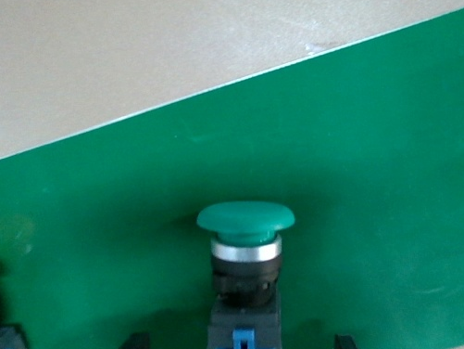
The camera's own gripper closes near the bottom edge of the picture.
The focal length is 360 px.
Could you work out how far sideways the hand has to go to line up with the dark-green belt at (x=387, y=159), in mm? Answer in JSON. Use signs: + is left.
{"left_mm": -61}
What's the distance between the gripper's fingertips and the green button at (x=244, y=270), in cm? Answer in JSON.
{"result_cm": 4.8}
